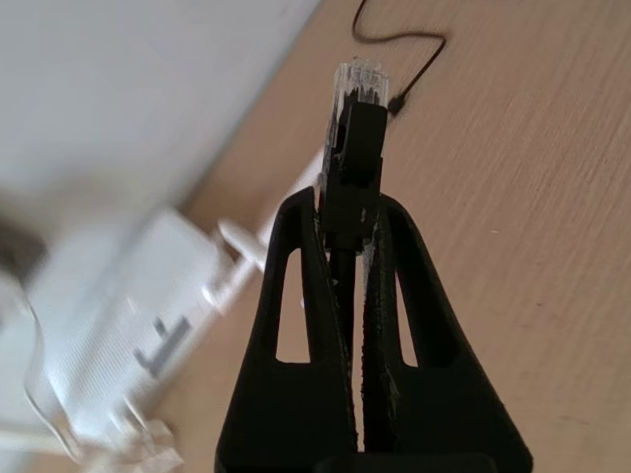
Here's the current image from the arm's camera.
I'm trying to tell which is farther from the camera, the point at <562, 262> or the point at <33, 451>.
the point at <33, 451>
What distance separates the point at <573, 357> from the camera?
31.5 centimeters
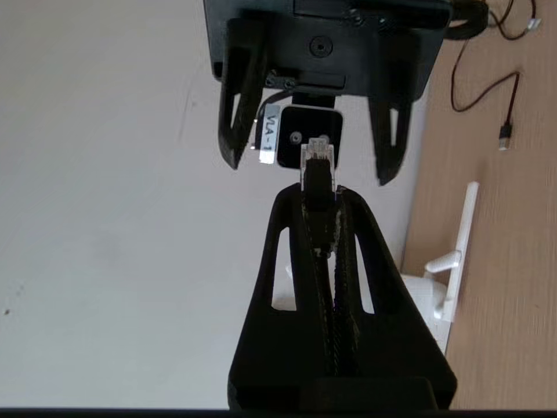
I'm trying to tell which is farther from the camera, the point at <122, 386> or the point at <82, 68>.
the point at <82, 68>
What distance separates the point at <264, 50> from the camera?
16.3 centimeters
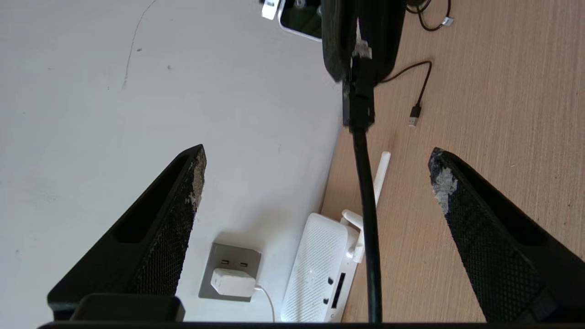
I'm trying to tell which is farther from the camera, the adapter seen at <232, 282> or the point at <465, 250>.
the adapter seen at <232, 282>
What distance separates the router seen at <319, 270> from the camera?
48.3 centimeters
